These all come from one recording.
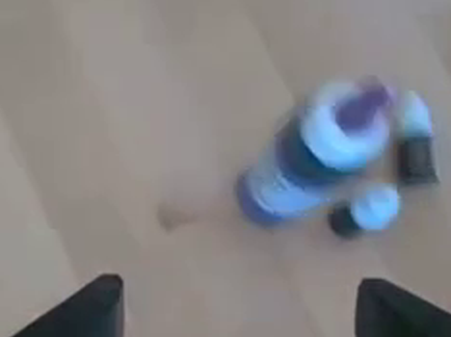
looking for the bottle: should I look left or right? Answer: right
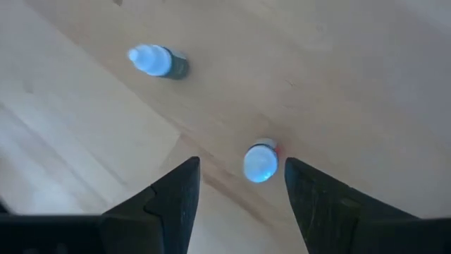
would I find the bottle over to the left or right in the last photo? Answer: left
